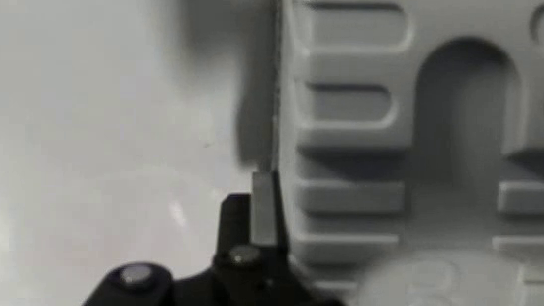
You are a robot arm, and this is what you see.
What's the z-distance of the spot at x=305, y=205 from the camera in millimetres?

~119 millimeters

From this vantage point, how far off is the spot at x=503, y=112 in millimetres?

~116 millimeters

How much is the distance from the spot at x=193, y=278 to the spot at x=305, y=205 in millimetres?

~26 millimeters

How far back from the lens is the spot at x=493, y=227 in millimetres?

~124 millimeters

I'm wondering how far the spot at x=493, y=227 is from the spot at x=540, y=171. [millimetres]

~13 millimeters

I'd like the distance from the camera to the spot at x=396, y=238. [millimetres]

~124 millimeters

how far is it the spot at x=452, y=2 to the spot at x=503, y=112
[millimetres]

~22 millimeters

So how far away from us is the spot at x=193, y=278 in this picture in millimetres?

~126 millimeters

